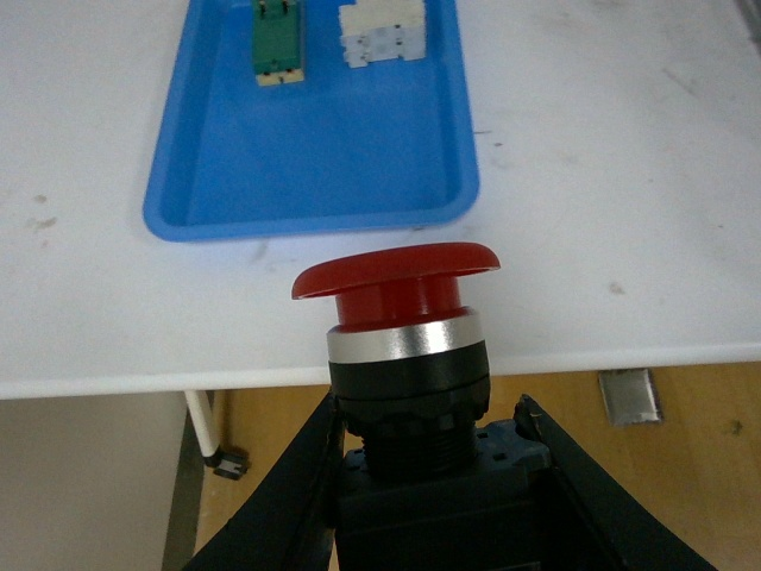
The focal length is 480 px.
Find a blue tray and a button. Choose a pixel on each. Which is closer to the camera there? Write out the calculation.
Blue tray: pixel (312, 143), depth: about 42.2 cm
Button: pixel (398, 312), depth: about 8.0 cm
Compare the depths: 8.0 < 42.2
Closer to the camera: button
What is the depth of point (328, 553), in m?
0.080
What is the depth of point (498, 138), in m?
0.409
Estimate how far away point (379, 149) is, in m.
0.413
